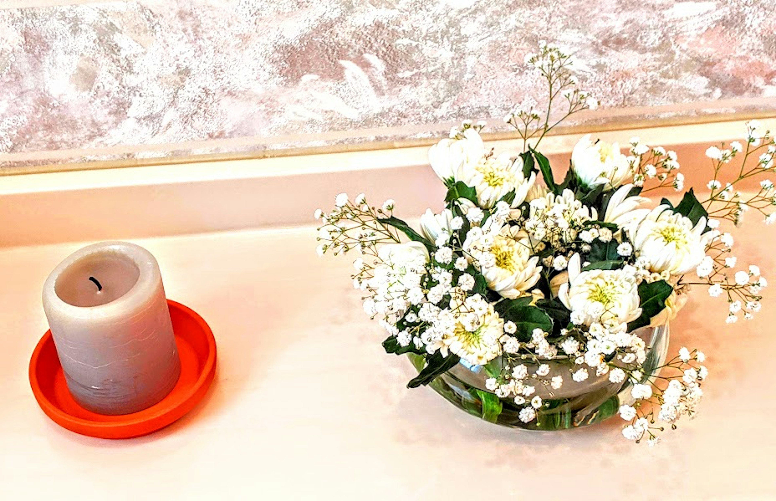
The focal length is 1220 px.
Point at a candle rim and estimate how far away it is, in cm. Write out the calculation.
Pixel: (119, 302)
Endpoints: (43, 295), (157, 268)
Apparent span = √((157 - 43)² + (295 - 268)²) = 117 px
True span ≈ 6.4 cm
Distance = focal length · true span / apparent span = 1220 · 6.4 / 117 = 66.7 cm
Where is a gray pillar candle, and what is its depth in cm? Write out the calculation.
Pixel: (112, 327)
Endpoints: (92, 245), (133, 411)
Apparent span = √((133 - 92)² + (411 - 245)²) = 171 px
True span ≈ 9.4 cm
Distance = focal length · true span / apparent span = 1220 · 9.4 / 171 = 67.1 cm
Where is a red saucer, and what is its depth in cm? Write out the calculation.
Pixel: (144, 419)
Endpoints: (40, 406), (214, 361)
Apparent span = √((214 - 40)² + (406 - 361)²) = 180 px
True span ≈ 10.4 cm
Distance = focal length · true span / apparent span = 1220 · 10.4 / 180 = 70.5 cm
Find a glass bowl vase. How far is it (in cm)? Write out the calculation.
Pixel: (554, 401)
Endpoints: (431, 387), (656, 375)
Apparent span = √((656 - 431)² + (387 - 375)²) = 225 px
True span ≈ 12.5 cm
Distance = focal length · true span / apparent span = 1220 · 12.5 / 225 = 67.8 cm
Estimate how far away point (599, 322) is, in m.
0.61
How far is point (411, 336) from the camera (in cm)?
64.0
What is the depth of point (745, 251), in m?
0.79
